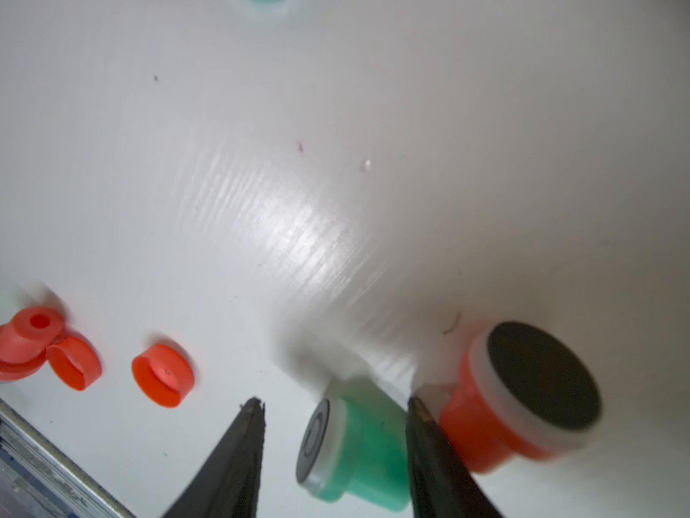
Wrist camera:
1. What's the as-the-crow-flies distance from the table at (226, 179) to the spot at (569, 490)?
Roughly 137 mm in a straight line.
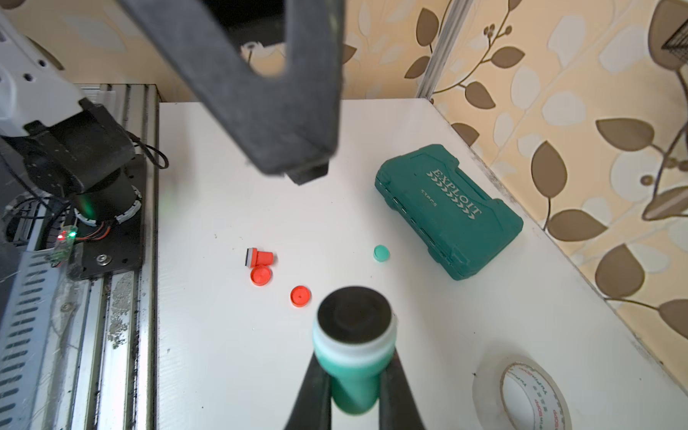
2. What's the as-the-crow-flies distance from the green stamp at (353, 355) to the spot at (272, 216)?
Roughly 382 mm in a straight line.
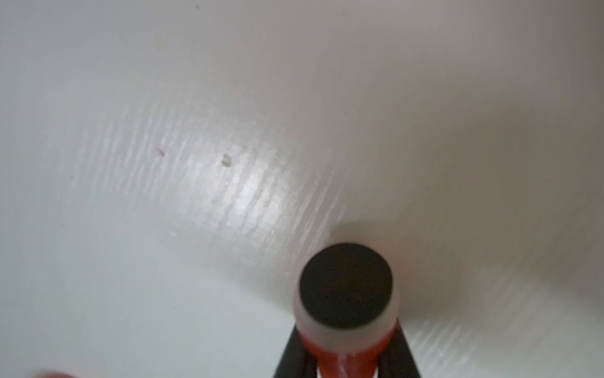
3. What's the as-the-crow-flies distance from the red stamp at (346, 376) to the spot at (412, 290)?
Roughly 30 mm in a straight line.
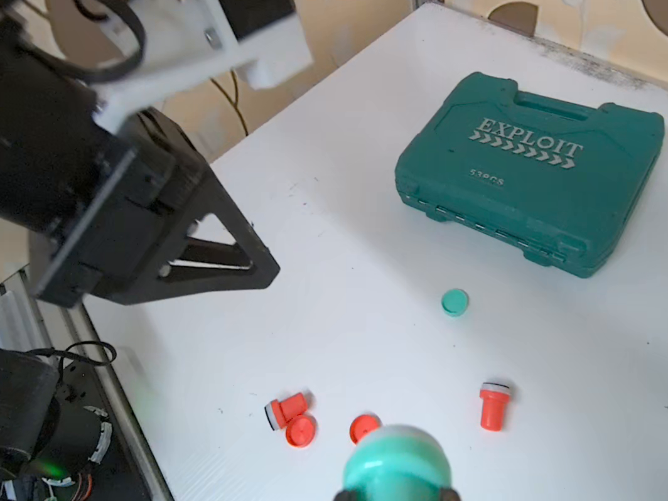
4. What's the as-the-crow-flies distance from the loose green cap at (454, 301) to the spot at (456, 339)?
Roughly 39 mm in a straight line.
